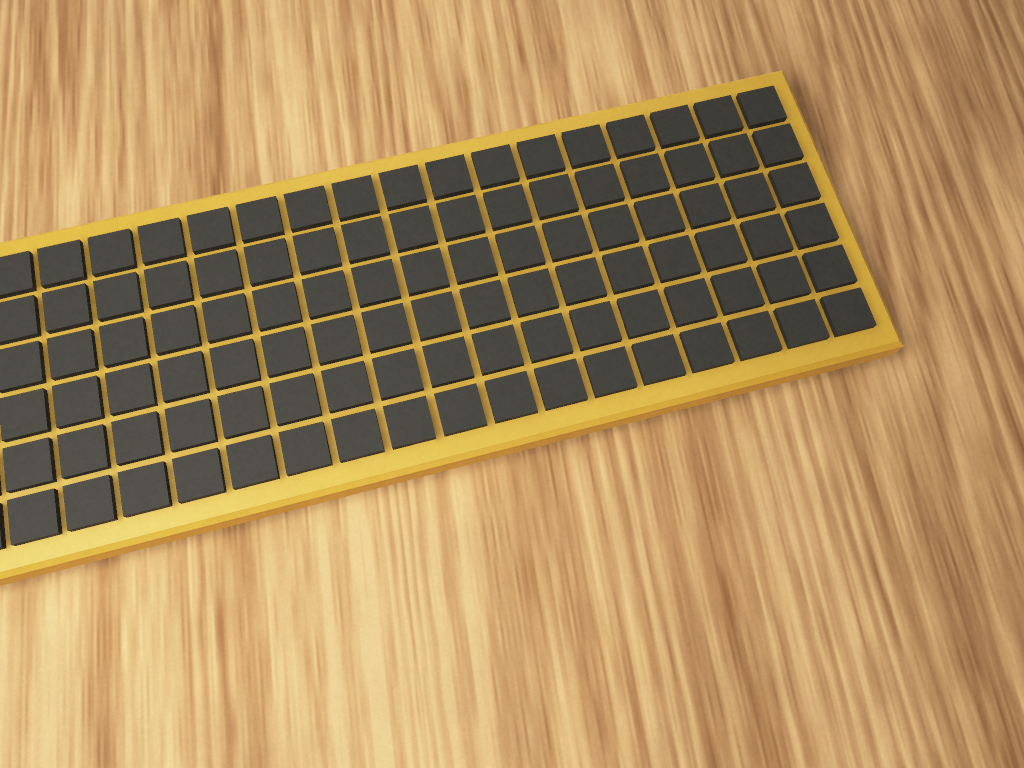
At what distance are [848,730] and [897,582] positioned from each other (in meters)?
0.055

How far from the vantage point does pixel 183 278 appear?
0.321 metres

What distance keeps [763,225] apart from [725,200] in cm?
1.9

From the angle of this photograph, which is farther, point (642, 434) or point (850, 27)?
point (850, 27)

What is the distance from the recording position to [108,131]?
360 millimetres

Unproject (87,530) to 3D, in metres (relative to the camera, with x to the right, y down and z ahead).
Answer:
(-0.147, 0.051, 0.294)

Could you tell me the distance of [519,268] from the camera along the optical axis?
1.069 ft

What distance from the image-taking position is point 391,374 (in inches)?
12.23

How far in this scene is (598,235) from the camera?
1.082 feet

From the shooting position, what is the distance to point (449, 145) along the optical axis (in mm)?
345

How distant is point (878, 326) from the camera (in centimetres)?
32.3

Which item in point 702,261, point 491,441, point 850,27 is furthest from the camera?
point 850,27

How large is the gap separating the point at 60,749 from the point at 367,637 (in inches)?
4.23

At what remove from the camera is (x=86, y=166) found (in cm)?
35.5

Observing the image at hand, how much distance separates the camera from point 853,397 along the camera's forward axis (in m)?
0.329

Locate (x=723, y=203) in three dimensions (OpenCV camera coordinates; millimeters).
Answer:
(84, -71, 335)

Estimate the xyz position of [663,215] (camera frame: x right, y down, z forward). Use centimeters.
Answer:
(6.0, -6.6, 33.3)

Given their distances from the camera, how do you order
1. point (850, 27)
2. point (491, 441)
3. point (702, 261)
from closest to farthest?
1. point (491, 441)
2. point (702, 261)
3. point (850, 27)

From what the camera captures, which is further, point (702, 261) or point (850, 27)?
point (850, 27)

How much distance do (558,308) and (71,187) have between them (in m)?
0.209

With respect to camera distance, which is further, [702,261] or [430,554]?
[702,261]

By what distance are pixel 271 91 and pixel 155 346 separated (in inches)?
5.07

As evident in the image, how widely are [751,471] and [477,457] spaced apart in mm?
103
